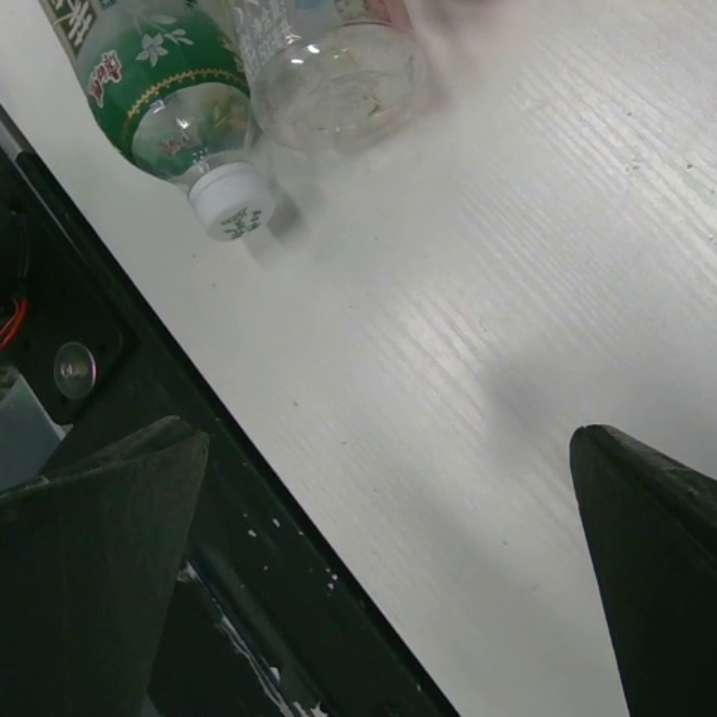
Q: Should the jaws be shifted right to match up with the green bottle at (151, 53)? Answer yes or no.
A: no
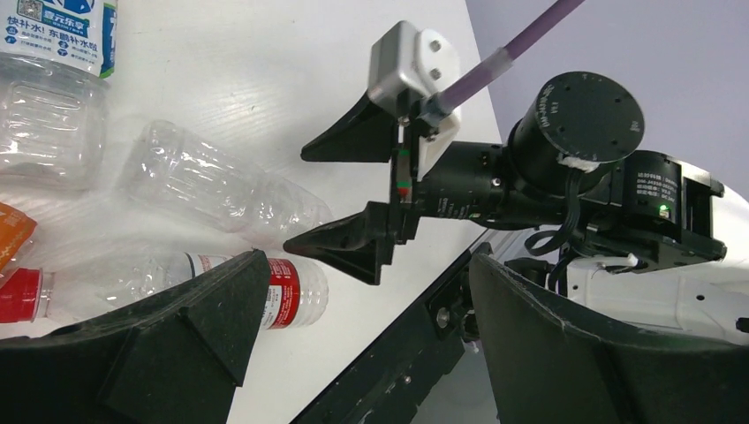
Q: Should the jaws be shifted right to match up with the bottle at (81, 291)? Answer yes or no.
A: no
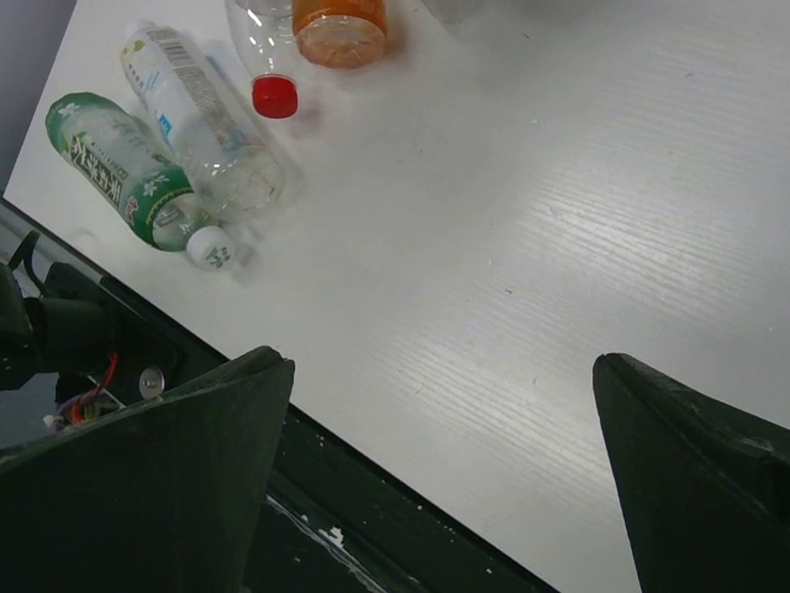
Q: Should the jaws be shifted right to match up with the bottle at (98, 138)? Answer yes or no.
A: no
